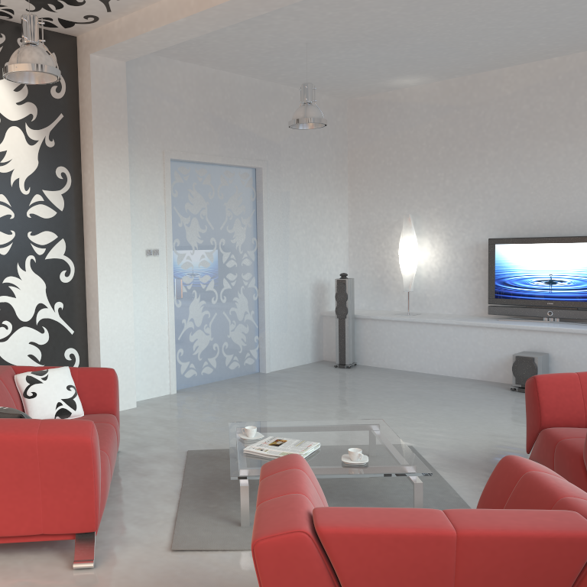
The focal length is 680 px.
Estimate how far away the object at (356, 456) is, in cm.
389.6
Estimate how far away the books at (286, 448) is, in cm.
413.8
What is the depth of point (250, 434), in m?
4.387
